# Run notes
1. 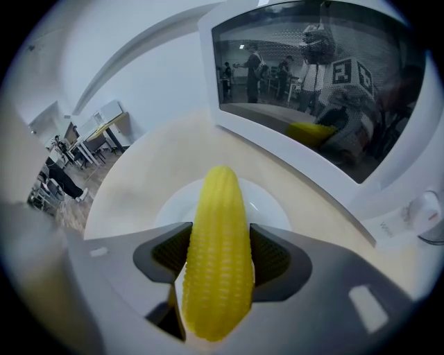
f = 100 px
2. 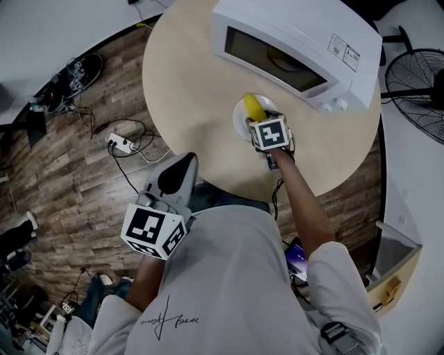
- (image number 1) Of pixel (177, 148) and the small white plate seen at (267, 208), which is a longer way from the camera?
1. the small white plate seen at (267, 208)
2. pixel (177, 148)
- 2.
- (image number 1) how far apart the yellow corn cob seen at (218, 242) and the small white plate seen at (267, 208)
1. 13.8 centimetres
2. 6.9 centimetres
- 2.
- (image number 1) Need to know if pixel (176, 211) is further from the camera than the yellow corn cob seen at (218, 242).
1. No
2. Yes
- 2.
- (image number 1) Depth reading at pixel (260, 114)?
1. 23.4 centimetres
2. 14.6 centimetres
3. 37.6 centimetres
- 2.
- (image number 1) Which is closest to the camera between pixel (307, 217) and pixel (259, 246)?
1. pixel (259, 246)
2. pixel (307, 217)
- 1.
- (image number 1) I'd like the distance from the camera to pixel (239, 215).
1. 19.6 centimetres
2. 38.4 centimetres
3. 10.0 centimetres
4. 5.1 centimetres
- 3.
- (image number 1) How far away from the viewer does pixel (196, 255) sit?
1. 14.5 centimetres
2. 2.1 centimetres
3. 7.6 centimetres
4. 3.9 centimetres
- 3.
